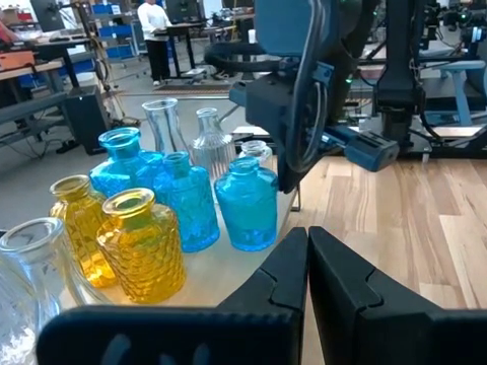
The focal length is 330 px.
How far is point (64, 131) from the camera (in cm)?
370.1
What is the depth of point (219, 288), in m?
0.328
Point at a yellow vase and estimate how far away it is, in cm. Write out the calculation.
Position in the image: (139, 241)
Edge pixels: (117, 193), (171, 294)
Apparent size = sqrt((171 - 117)**2 + (294 - 193)**2) = 115 px
True size ~ 11.1 cm
Depth = focal length * true size / apparent size = 330 * 11.1 / 115 = 31.9 cm
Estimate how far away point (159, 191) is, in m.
0.360
